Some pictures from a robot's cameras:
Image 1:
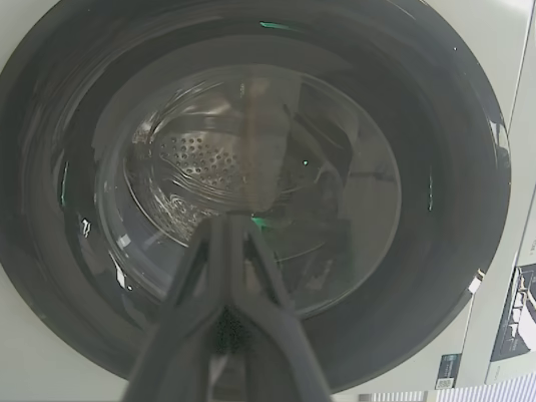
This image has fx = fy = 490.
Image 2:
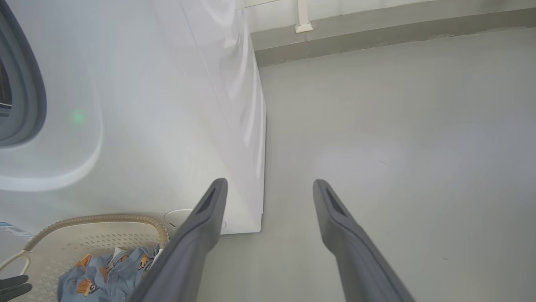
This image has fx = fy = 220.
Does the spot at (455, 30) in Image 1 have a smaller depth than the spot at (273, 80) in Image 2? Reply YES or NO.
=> YES
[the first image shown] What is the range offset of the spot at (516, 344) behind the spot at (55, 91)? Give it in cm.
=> 21.4 centimeters
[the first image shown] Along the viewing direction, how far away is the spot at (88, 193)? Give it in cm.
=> 45.3 centimeters
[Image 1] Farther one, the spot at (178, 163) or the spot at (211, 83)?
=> The spot at (178, 163)
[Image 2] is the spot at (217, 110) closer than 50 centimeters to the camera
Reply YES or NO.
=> YES
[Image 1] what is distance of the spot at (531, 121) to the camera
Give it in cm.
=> 42.9 centimeters
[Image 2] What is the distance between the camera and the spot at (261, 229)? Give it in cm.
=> 42.5 centimeters
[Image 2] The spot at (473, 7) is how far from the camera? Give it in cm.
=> 78.1 centimeters
